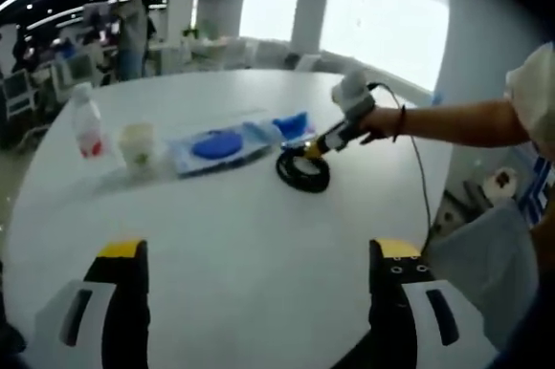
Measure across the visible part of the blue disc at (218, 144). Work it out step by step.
Real size ≈ 10.4 cm
Edge pixels: (193, 152), (241, 139)
Size in the image = √((241 - 193)² + (152 - 139)²) = 50 px
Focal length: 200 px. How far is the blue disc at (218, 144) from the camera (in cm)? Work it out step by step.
Distance = focal length · real size / size in the image = 200 · 10.4 / 50 = 41.6 cm
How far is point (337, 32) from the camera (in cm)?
225.7
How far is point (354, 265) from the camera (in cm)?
22.6
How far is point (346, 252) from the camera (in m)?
0.243
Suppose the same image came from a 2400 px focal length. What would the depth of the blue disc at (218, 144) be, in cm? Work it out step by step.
Distance = focal length · real size / size in the image = 2400 · 10.4 / 50 = 499.2 cm
